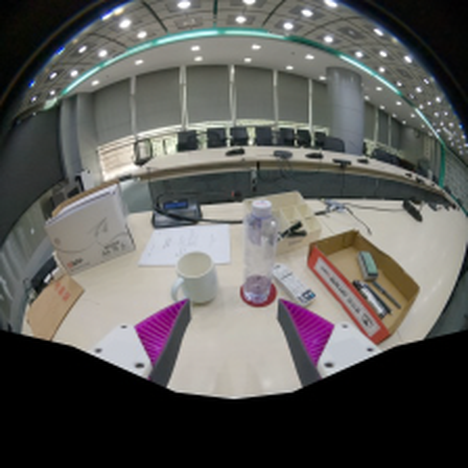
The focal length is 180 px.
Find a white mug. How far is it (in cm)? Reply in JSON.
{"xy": [197, 278], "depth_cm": 34.9}
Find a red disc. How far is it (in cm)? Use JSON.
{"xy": [260, 303], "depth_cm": 40.0}
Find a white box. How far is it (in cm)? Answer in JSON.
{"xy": [90, 230], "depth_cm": 43.8}
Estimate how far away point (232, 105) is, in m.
4.051
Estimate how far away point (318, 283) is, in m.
0.439
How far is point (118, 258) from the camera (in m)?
0.534
